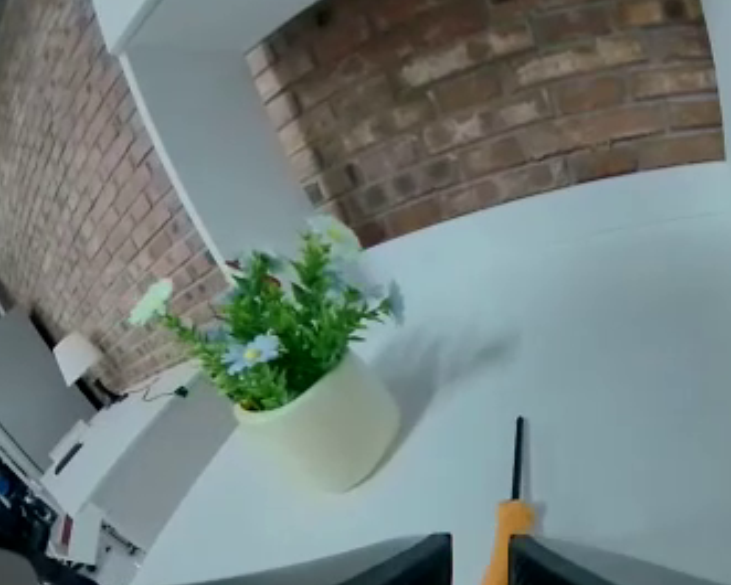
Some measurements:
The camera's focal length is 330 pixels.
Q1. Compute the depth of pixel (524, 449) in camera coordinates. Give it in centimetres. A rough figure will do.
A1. 17 centimetres

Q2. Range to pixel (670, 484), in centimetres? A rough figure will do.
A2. 10 centimetres

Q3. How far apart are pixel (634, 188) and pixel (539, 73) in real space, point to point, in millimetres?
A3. 244 millimetres

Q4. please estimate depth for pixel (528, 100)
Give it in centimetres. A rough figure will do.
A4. 49 centimetres

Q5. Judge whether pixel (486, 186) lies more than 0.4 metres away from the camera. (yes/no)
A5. Yes

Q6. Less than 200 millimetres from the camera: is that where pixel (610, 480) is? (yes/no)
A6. Yes

